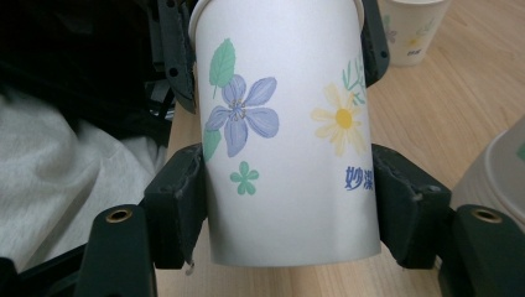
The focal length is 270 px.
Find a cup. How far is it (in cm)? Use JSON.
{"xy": [287, 141], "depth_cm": 6.9}
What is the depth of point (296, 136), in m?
0.069
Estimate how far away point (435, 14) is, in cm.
27.0
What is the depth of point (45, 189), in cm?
21.6
